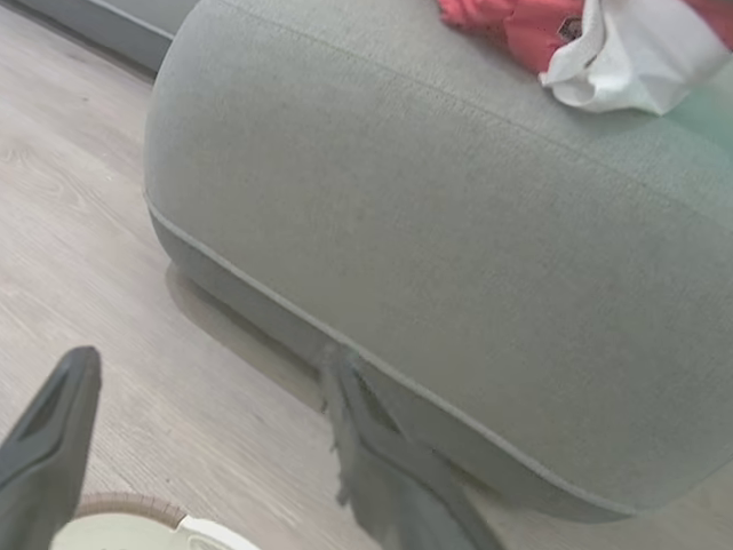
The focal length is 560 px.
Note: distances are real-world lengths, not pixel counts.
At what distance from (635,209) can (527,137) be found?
84 millimetres

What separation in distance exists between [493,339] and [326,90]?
241mm

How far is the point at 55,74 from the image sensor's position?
100.3cm

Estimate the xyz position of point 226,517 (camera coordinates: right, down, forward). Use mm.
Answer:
(-125, 222, 487)

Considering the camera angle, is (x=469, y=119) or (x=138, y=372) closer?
(x=469, y=119)

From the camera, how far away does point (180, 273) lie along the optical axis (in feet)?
2.316

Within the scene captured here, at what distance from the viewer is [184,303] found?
667mm

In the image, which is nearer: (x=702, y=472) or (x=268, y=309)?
(x=702, y=472)

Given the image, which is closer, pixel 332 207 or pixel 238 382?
pixel 332 207

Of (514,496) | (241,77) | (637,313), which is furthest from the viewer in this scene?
(514,496)

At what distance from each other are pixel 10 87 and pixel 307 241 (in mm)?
784

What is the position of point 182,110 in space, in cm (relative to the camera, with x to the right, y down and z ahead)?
(-17.7, -16.2, 52.4)

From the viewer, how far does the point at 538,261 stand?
1.460 feet

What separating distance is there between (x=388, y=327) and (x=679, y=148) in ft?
0.803

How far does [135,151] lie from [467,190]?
0.652 metres

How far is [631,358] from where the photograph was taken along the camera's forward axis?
445 mm

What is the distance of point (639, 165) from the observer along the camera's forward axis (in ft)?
1.389

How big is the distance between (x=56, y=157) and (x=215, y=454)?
0.569m

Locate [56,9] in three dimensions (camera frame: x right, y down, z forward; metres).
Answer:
(-0.659, -0.582, 1.101)

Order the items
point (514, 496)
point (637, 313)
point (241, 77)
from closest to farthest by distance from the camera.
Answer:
point (637, 313) → point (241, 77) → point (514, 496)

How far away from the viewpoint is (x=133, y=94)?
1042mm

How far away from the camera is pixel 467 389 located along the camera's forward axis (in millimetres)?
509

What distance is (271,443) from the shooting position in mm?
569
